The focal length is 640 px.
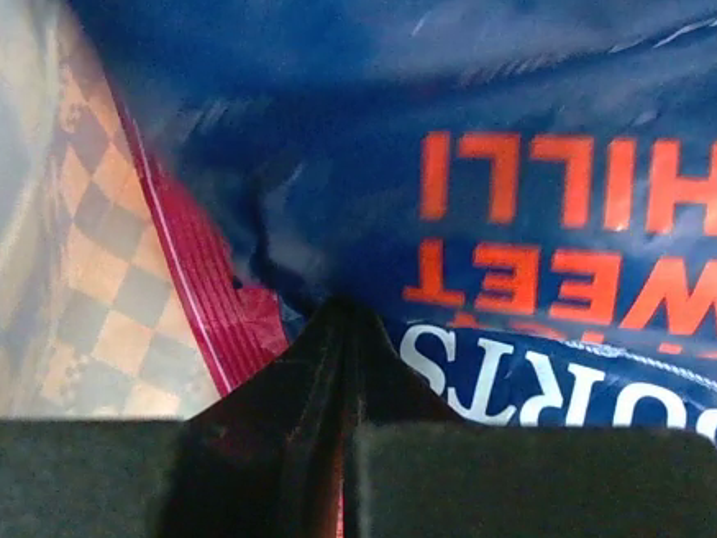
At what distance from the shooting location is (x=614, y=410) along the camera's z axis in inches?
4.99

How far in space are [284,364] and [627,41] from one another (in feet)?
0.256

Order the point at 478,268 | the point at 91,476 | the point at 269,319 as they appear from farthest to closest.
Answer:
the point at 269,319 > the point at 478,268 > the point at 91,476

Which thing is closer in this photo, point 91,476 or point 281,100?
point 91,476

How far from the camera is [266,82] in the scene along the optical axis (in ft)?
0.404

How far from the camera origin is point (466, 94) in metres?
0.113

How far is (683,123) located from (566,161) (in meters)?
0.020

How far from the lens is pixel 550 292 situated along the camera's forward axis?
121mm

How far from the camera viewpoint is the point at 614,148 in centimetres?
10.9

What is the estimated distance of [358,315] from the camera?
0.131 m

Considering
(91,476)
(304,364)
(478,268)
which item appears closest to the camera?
(91,476)

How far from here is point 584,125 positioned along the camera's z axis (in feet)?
0.357

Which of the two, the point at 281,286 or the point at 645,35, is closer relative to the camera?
the point at 645,35

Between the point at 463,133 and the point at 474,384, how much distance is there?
5.2 cm

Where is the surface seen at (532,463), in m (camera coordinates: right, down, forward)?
(0.009, 0.010, 0.033)

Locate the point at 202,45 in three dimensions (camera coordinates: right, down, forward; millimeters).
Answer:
(-31, -44, 125)

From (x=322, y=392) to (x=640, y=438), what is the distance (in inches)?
2.47

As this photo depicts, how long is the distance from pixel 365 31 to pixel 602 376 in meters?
0.081

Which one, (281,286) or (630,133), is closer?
(630,133)

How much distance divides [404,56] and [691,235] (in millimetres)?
60

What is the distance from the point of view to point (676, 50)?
0.102 metres

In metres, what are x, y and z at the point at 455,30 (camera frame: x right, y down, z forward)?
(0.017, -0.042, 0.110)

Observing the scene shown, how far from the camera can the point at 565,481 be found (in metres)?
0.032
